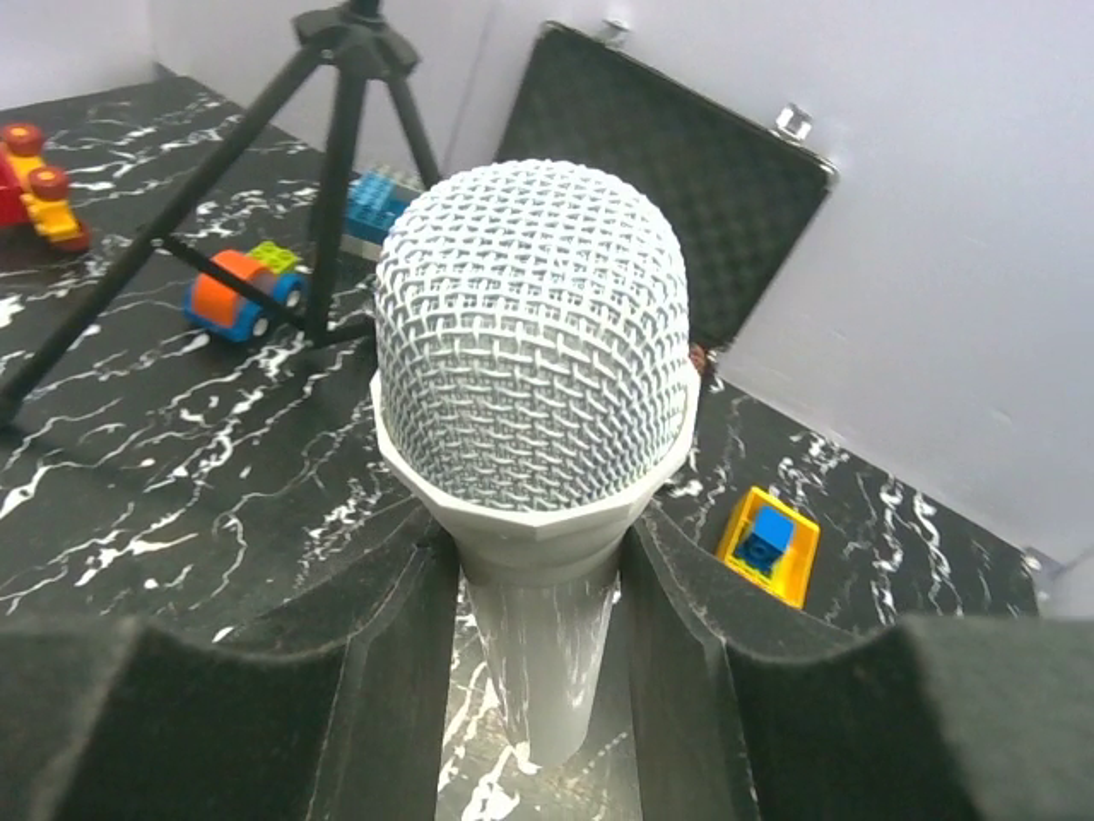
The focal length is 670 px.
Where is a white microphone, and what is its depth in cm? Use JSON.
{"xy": [537, 380], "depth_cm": 7.9}
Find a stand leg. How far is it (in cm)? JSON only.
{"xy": [329, 212], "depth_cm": 45.5}
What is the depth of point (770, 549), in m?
0.536
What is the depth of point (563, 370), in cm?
7.9
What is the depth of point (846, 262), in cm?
63.3
